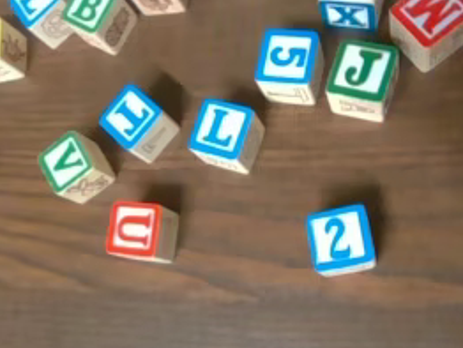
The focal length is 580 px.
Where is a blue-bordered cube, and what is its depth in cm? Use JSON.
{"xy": [288, 69], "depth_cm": 30.2}
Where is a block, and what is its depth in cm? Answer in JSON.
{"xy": [433, 13], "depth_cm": 28.2}
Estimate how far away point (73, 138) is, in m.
0.34
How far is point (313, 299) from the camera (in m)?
0.32
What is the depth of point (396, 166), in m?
0.31
